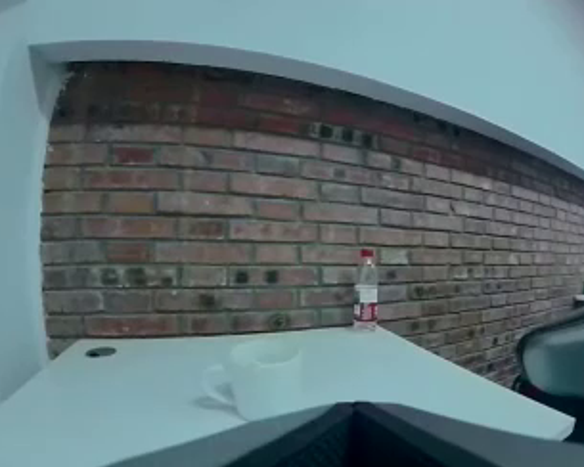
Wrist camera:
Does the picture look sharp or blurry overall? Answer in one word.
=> Blurry
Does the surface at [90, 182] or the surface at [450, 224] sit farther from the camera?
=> The surface at [450, 224] is deeper.
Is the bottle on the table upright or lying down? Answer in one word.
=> Upright
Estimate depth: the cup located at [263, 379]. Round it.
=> Estimated at 34 cm.
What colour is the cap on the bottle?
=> The bottle's cap is red.
